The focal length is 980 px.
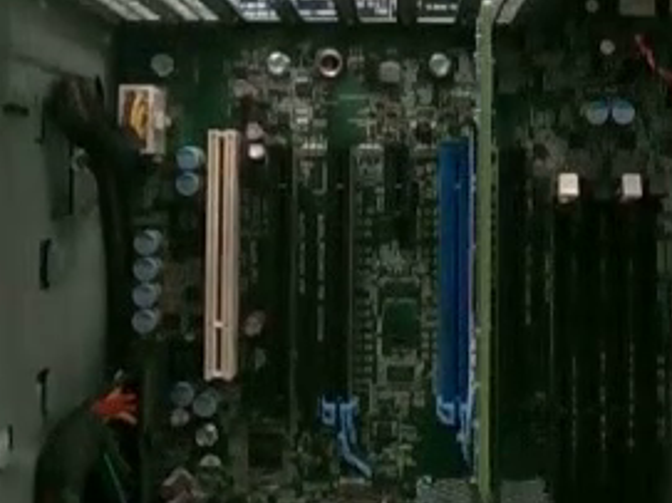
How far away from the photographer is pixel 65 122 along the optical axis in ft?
0.968

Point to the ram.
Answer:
[487,261]

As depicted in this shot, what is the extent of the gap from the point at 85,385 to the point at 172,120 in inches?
3.77

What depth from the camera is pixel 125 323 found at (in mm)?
360

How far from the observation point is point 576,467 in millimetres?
350

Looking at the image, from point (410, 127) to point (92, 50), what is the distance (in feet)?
0.369

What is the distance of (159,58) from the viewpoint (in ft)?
1.164

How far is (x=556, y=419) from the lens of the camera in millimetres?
350

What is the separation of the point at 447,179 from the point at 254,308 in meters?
0.083

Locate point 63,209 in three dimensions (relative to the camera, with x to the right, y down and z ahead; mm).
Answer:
(-85, -14, 315)

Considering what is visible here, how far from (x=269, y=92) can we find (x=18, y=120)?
0.334ft

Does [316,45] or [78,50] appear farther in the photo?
[316,45]

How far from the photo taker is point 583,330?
34.7 centimetres

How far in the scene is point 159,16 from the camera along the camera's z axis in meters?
0.336

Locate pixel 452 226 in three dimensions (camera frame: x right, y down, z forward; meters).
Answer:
(0.041, -0.009, 0.343)

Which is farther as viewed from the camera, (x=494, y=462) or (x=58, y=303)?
(x=494, y=462)

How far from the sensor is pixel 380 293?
354mm
